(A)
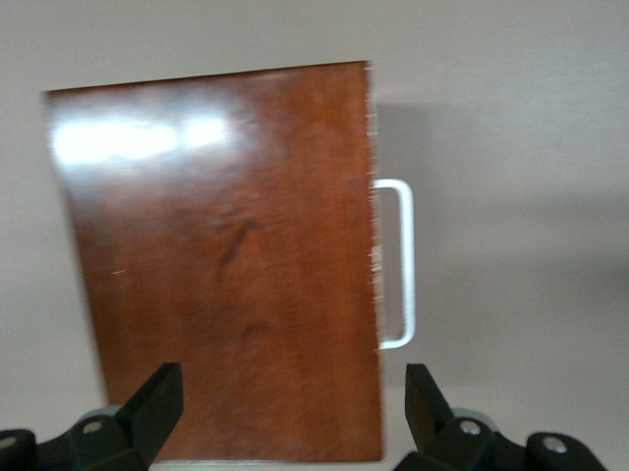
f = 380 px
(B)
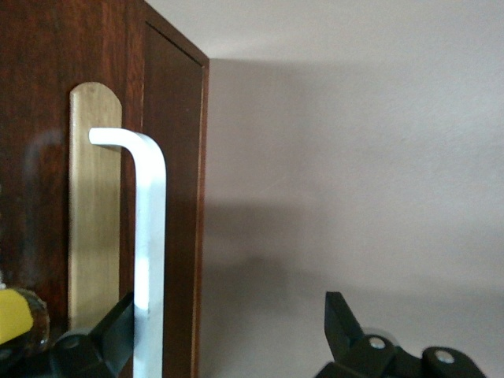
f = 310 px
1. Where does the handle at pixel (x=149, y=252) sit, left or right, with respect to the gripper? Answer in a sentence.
Relative to my fingers, the handle at pixel (x=149, y=252) is on my left.
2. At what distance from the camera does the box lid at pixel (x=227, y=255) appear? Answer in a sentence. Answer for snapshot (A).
The box lid at pixel (x=227, y=255) lies at roughly 31.3cm from the camera.
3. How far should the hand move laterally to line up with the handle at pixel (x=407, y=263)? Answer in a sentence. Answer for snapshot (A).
The left/right displacement of the handle at pixel (x=407, y=263) relative to the tool tip is 13.2cm right.
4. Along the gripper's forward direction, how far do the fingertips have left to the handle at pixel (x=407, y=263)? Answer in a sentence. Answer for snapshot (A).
The along-axis distance from the fingertips to the handle at pixel (x=407, y=263) works out to 35.9cm.
